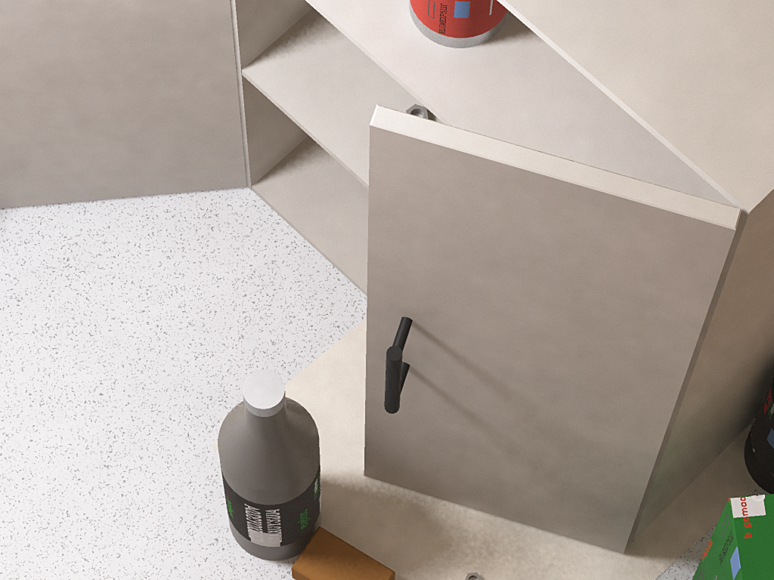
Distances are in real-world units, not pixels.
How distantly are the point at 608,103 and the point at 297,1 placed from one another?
338 millimetres

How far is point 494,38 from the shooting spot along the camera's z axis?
5.747 feet

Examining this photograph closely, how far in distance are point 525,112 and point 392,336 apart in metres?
0.185

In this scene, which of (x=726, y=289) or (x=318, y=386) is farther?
(x=318, y=386)

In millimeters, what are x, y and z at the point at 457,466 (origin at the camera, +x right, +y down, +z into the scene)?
(55, 138, 1995)

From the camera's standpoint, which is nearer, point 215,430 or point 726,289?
point 726,289

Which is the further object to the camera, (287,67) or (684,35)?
(287,67)

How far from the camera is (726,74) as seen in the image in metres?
1.500

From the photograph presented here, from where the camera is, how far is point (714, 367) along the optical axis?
69.51 inches

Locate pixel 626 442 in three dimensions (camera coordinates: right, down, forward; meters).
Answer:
(0.172, 0.110, 1.833)

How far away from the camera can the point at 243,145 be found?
2.114m

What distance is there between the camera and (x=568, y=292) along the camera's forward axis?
5.311ft

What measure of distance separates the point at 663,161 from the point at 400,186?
24.5cm

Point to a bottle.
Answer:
(270, 470)

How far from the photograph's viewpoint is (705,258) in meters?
1.511

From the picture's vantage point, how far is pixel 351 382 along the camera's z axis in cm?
212.4

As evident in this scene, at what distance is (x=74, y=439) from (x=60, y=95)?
0.969ft

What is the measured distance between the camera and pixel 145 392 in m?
2.119
